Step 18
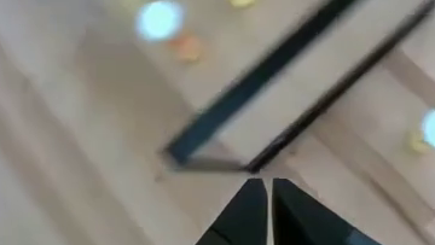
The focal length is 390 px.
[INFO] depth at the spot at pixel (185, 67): 31.9 cm
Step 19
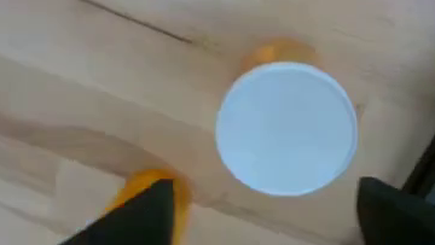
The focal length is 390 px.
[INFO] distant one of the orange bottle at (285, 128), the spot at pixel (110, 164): The spot at pixel (110, 164)
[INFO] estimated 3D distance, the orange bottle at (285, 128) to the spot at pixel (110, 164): 12.5 cm
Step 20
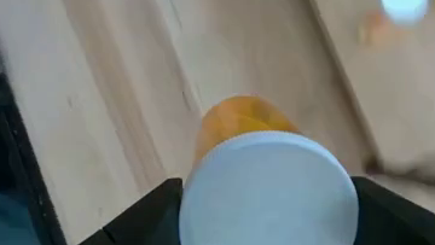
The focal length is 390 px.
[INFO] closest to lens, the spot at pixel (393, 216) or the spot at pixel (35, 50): The spot at pixel (393, 216)
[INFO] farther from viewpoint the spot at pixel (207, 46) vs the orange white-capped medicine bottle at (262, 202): The spot at pixel (207, 46)
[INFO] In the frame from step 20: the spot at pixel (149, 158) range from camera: 32.6 cm
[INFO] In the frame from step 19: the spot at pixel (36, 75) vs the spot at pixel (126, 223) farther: The spot at pixel (36, 75)
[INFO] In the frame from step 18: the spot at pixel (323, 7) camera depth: 15.3 cm
